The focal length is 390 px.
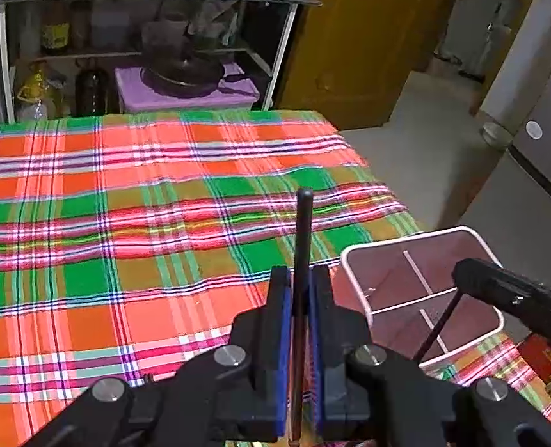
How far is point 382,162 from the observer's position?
6.361 feet

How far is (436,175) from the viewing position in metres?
1.998

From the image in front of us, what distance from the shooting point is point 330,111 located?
1895 mm

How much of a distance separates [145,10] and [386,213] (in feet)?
4.287

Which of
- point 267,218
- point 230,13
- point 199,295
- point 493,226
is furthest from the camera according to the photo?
point 230,13

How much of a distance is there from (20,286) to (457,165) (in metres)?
2.273

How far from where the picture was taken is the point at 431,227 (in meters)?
1.671

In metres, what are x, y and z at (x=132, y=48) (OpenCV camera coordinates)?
(-0.580, -0.677, 1.378)

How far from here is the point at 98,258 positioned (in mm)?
369

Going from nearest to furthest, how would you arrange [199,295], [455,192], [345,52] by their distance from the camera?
[199,295], [345,52], [455,192]

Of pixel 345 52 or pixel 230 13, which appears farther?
pixel 345 52

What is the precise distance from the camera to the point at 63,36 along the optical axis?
1.185 m

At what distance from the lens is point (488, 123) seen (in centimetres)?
261.4

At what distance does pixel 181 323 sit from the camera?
35.7 cm

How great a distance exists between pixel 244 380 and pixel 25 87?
152.5 cm

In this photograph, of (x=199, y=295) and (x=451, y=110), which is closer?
(x=199, y=295)

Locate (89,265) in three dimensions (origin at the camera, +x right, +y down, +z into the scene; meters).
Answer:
(-0.185, 0.046, 0.361)

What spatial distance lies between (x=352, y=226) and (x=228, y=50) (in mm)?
1301

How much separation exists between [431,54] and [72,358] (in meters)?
3.574

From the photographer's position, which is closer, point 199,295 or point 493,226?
point 199,295

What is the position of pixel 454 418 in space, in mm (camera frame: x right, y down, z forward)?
(34, 40, 65)

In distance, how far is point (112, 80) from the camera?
55.85 inches

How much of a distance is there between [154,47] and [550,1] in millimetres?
2610
